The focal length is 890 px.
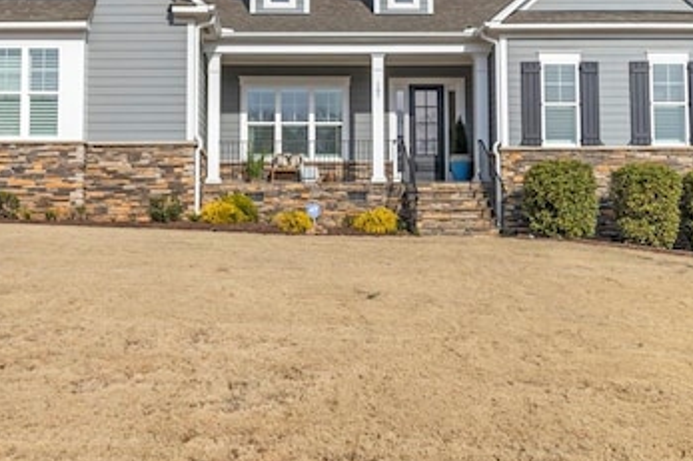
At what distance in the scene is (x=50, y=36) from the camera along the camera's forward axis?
606 inches

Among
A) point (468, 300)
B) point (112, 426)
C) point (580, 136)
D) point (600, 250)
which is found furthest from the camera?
point (580, 136)

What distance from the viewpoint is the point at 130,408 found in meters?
5.52

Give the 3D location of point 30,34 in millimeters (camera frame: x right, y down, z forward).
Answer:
(-5515, -3420, 15366)

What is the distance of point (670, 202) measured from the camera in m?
15.0

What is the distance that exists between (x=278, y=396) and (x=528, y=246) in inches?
312

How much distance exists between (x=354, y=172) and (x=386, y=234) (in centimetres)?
409

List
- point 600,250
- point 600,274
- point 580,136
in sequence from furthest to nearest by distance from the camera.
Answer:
point 580,136 → point 600,250 → point 600,274

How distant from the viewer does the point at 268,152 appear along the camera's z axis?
19.0 meters

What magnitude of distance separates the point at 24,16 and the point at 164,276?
834 centimetres

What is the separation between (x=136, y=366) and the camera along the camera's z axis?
624 centimetres

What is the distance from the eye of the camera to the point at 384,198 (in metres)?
16.7

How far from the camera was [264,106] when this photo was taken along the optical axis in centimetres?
1917

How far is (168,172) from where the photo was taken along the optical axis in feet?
51.9

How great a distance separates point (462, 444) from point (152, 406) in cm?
194

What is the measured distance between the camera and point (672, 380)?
22.0 feet

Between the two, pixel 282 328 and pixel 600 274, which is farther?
pixel 600 274

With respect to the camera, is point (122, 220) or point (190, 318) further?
point (122, 220)

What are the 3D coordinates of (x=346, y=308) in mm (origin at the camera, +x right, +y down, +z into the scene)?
(-3, 720, 8225)

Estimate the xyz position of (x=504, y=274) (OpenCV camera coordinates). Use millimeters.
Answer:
(1791, 503, 10245)

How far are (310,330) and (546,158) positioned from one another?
423 inches

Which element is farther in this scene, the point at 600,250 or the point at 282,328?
the point at 600,250

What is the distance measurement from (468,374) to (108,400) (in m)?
2.56
